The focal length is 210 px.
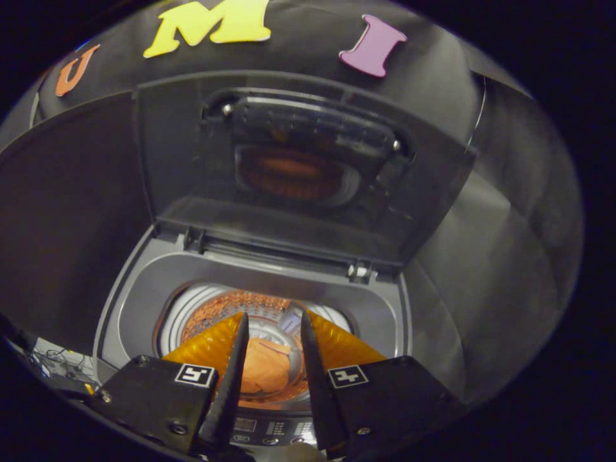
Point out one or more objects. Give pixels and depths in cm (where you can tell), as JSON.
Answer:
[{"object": "washing machine lid", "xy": [307, 167]}, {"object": "round drum", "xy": [223, 305], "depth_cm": 25.3}, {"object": "top-loading washing machine", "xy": [133, 301], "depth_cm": 16.2}, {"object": "control panel", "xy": [268, 430]}]

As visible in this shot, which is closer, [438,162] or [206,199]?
[438,162]

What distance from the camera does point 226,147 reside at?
0.172 metres

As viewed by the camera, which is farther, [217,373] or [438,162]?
[438,162]

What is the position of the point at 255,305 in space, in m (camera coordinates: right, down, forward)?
(-0.071, 0.119, 0.262)

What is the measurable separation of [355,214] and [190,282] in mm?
239

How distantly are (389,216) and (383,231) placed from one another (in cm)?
2.4

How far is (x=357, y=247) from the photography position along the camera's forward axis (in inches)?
9.81

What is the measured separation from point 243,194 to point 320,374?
7.87 inches

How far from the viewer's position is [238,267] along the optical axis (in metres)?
0.225

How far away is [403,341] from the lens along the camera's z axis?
0.647 feet

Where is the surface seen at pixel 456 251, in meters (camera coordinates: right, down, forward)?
(0.409, 0.061, 0.448)

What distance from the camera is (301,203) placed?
219mm

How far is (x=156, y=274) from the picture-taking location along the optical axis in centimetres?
21.1

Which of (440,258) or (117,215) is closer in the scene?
(117,215)

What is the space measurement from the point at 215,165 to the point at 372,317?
0.272 m

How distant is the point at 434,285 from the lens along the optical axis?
1.638 ft

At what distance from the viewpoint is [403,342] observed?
7.72 inches
